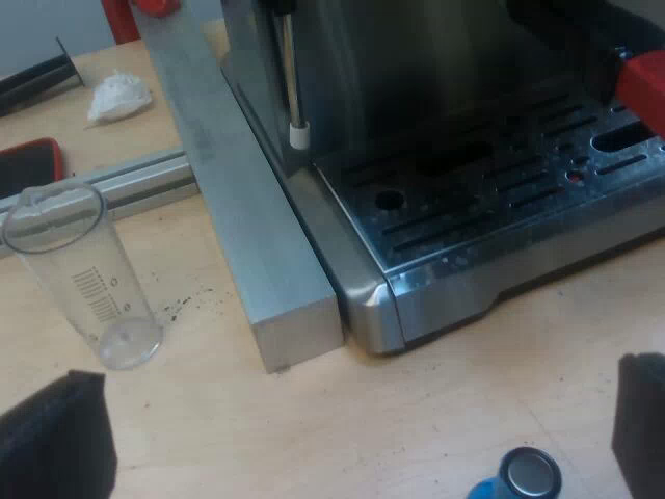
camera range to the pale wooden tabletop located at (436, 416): 14.0in
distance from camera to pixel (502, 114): 17.3in
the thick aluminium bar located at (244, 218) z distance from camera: 15.9in
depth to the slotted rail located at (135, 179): 18.7in
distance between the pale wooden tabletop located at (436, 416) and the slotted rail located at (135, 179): 11.1in
